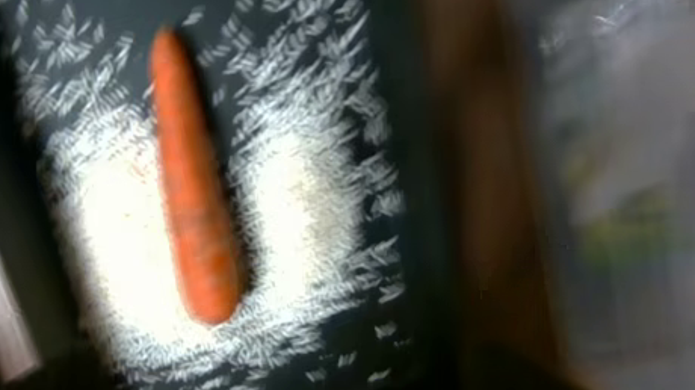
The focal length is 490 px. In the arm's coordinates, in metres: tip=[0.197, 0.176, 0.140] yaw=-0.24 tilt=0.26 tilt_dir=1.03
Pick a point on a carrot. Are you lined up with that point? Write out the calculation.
Carrot: pixel (195, 206)
Where the gripper would land: (253, 197)
Gap right in the picture ≈ -0.027 m
Gap up in the picture ≈ 0.000 m
Picture right, in the arm's axes = (cos(yaw), sin(yaw)) = (cos(-0.24), sin(-0.24)) = (0.971, -0.238)
Picture up, in the arm's axes = (-sin(yaw), cos(yaw)) = (0.238, 0.971)
Move = gap right * picture right + gap up * picture up = -0.027 * (0.971, -0.238) + 0.000 * (0.238, 0.971) = (-0.026, 0.006) m
New position = tip + move = (0.197, 0.176) + (-0.026, 0.006) = (0.171, 0.182) m
Distance to move = sqrt((-0.026)^2 + 0.006^2) = 0.027 m
Lined up (within 0.02 m)? 0.027 >= 0.02, so no
